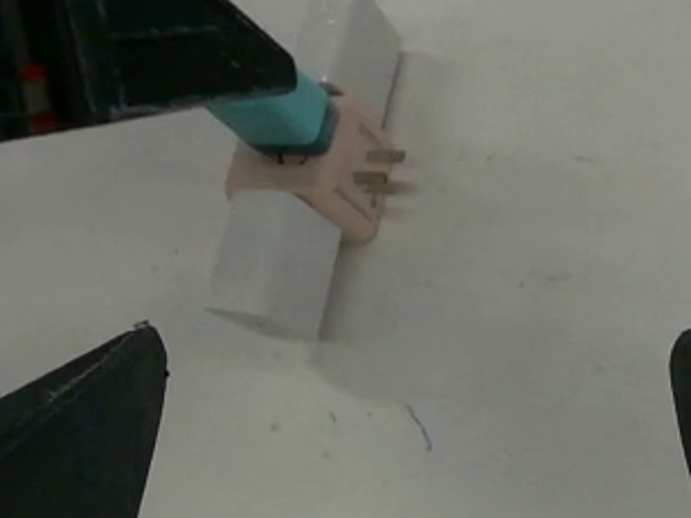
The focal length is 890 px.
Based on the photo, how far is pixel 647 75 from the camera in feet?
1.313

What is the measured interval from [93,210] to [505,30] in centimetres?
26.3

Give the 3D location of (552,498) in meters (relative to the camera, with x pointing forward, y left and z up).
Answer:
(0.360, -0.085, -0.099)

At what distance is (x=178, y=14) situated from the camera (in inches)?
10.93

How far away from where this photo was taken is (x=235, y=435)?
44.2 centimetres

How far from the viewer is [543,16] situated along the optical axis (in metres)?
0.437

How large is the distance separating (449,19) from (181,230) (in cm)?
18.7

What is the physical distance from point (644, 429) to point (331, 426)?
0.144m

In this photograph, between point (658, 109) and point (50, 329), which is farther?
point (50, 329)

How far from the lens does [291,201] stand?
0.384 meters

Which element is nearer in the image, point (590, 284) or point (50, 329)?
point (590, 284)

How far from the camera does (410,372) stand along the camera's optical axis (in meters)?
0.409

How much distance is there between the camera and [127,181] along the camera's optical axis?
1.752ft

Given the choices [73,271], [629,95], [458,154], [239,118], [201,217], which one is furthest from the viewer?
[73,271]

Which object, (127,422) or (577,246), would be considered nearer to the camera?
(127,422)

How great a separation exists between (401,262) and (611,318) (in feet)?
0.348

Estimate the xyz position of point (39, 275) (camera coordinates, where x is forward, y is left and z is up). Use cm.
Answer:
(54.2, 18.0, -1.0)

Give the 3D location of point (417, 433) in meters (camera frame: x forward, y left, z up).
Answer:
(0.398, -0.033, -0.078)

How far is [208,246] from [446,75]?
158 mm

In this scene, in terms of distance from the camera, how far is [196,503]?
1.440 ft

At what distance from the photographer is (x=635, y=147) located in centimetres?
39.2

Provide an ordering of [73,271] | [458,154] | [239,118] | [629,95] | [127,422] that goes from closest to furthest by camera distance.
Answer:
1. [127,422]
2. [239,118]
3. [629,95]
4. [458,154]
5. [73,271]

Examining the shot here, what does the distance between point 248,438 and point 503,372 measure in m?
0.132
